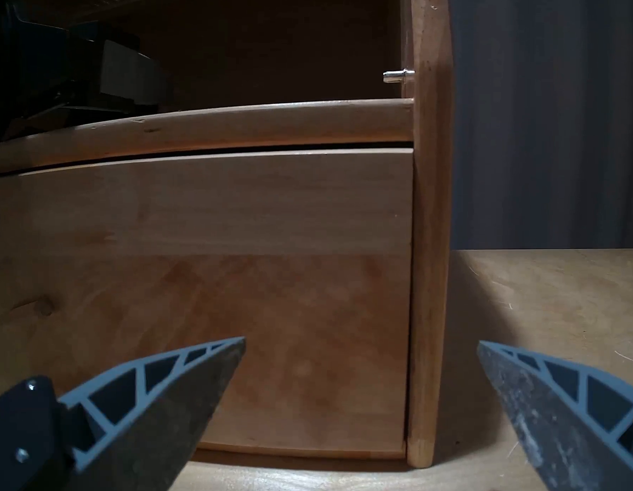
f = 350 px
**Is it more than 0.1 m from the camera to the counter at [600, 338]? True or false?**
true

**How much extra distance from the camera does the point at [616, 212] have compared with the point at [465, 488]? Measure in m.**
0.723 m

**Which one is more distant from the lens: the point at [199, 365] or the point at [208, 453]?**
the point at [208, 453]

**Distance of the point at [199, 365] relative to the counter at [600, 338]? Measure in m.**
0.307 m

